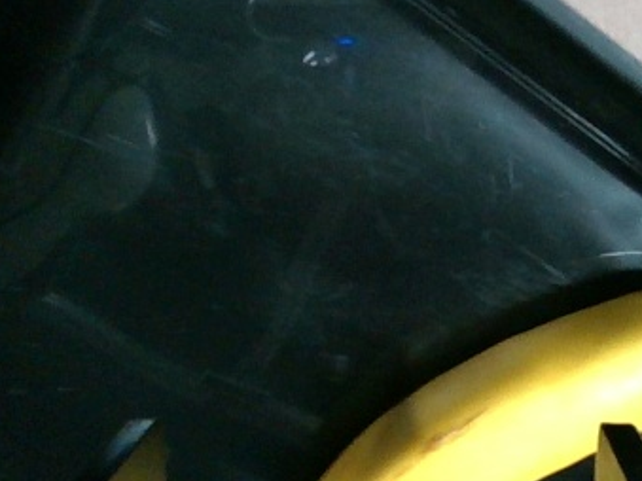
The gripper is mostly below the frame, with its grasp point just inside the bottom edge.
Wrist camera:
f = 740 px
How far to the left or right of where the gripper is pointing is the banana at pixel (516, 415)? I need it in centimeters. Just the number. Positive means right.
3.6
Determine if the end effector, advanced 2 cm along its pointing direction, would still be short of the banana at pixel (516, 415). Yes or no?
yes
